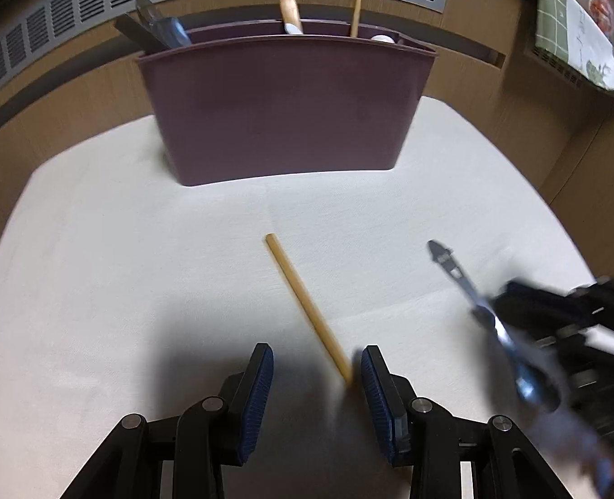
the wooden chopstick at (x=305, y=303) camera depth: 14.1 cm.
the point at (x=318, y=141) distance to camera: 18.4 cm.
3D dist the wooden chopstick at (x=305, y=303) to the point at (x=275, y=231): 5.2 cm.
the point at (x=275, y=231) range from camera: 17.0 cm.
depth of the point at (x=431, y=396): 11.3 cm.
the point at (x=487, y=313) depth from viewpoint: 14.2 cm.
